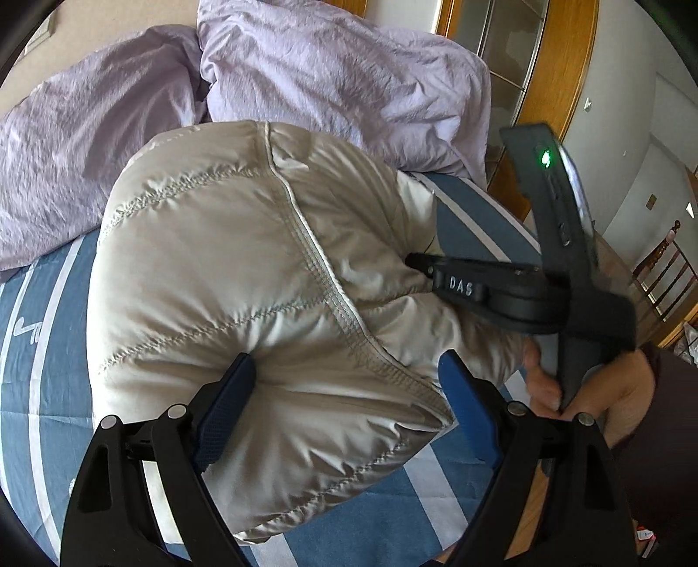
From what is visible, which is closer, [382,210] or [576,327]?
[576,327]

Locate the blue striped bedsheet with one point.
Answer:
(39, 374)

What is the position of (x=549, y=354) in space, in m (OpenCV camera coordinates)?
(0.116, 0.042, 0.119)

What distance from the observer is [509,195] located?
1289 mm

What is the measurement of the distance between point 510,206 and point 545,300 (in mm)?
1564

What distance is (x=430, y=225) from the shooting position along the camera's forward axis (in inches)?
9.12

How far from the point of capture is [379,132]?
0.421 metres

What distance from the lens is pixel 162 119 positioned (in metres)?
0.283

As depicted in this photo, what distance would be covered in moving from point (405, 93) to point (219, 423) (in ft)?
1.732

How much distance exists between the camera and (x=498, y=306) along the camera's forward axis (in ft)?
0.342

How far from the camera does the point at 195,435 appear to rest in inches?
2.43

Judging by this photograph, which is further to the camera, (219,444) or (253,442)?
(253,442)

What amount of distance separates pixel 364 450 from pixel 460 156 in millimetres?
592

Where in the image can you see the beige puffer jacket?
(261, 284)

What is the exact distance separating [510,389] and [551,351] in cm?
13.8

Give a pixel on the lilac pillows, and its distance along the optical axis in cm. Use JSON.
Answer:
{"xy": [331, 83], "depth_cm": 32.7}

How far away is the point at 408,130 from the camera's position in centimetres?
45.0

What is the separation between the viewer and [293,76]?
309 millimetres

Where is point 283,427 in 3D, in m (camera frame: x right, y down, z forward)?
(-0.028, 0.062, 0.101)

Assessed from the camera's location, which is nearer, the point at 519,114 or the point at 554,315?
the point at 554,315
